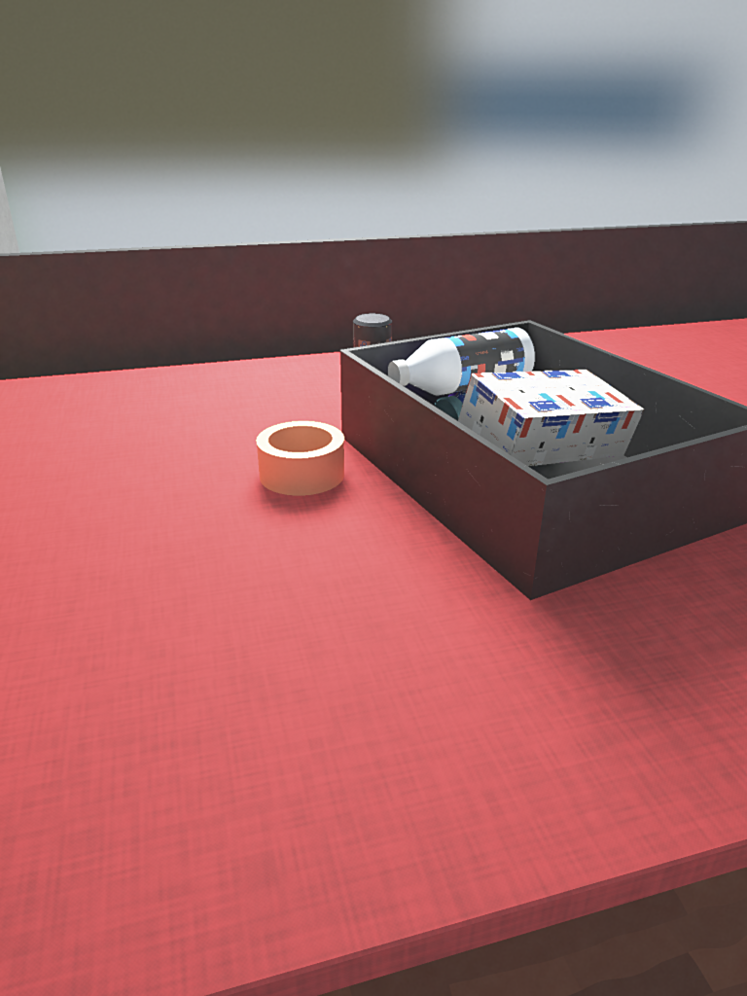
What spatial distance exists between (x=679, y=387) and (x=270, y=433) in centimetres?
47.3

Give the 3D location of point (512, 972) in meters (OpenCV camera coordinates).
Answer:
(0.219, 0.748, 1.139)

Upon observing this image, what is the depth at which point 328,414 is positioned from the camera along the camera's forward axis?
103.3 centimetres

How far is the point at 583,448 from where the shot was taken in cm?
76.5

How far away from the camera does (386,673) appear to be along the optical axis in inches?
22.69

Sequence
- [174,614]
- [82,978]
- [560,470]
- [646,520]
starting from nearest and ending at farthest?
1. [82,978]
2. [174,614]
3. [646,520]
4. [560,470]

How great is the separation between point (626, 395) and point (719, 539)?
0.223 meters

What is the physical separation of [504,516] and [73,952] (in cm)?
45.7

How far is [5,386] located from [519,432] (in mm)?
835

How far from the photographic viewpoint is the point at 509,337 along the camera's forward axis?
0.892 meters

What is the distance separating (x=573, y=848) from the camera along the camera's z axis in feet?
1.458

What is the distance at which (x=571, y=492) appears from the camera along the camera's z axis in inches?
24.41

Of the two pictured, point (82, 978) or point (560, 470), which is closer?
point (82, 978)

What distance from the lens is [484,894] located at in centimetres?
41.9

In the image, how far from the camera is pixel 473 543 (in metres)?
0.727

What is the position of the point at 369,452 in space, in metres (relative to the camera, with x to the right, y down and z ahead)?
(-0.005, -0.056, 0.900)

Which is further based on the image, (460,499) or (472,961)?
(472,961)
